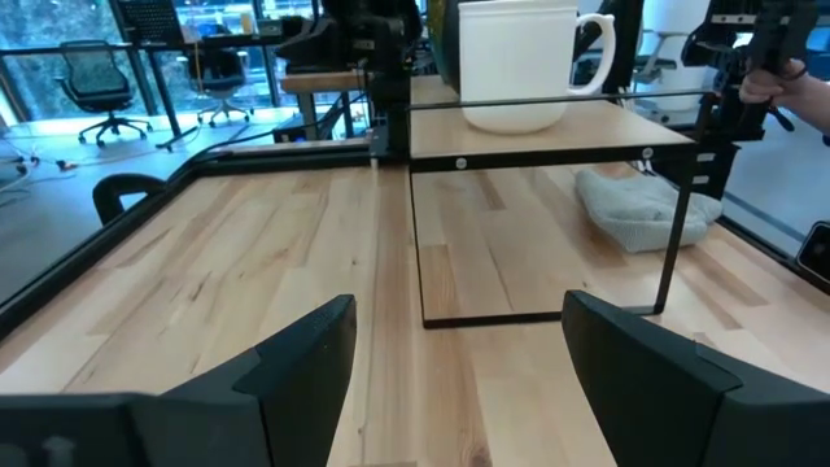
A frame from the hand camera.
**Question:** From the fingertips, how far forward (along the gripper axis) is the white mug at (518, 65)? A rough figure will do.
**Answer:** 0.23 m

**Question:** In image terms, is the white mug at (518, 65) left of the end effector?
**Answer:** no

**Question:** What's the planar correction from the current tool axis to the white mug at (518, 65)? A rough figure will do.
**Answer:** right 0.06 m; up 0.07 m

